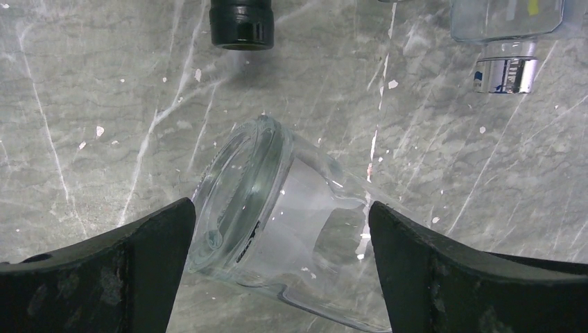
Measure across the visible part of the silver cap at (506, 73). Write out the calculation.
True size ≈ 2.2 cm
Opposite edges: (506, 59), (506, 93)
Size in the image = 93 - 59 = 34 px
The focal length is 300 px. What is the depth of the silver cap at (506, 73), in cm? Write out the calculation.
Distance from the camera = focal length × true size / size in the image = 300 × 2.2 / 34 = 19.4 cm
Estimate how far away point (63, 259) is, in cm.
7.1
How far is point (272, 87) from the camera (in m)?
0.204
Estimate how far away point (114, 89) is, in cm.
17.4
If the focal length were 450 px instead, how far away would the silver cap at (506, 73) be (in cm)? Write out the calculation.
Distance from the camera = focal length × true size / size in the image = 450 × 2.2 / 34 = 29.1 cm
